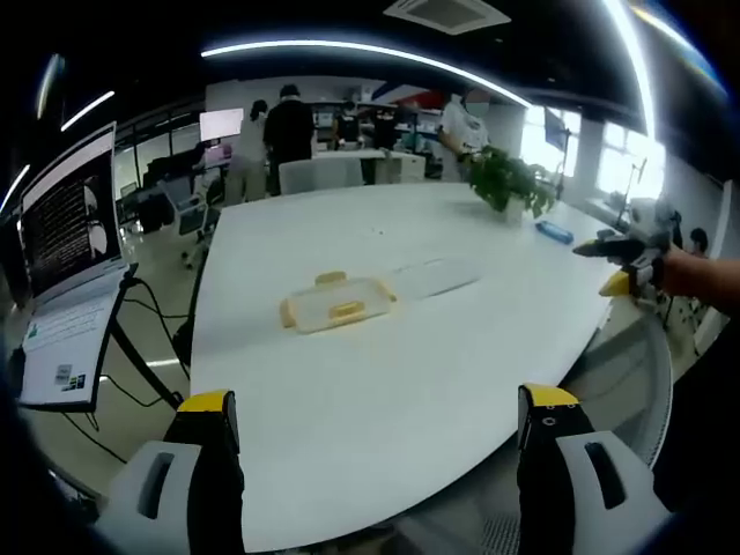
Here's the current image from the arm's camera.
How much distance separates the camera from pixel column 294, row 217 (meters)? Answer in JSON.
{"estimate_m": 0.808}
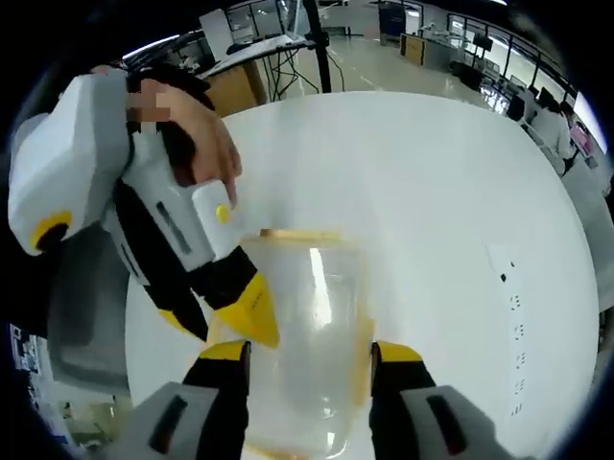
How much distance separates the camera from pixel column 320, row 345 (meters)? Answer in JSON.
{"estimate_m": 0.184}
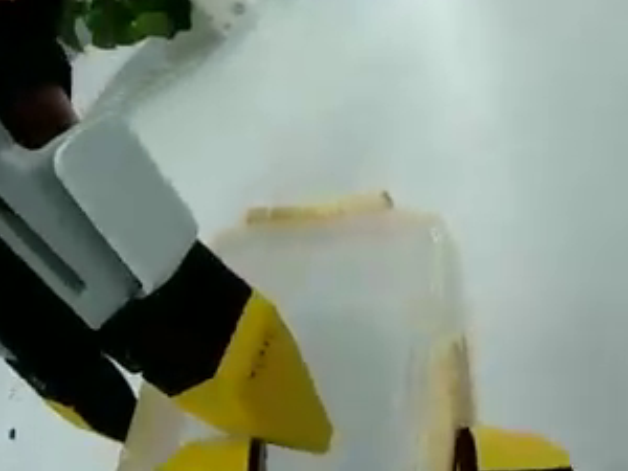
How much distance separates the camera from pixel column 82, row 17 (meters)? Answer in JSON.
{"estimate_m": 0.494}
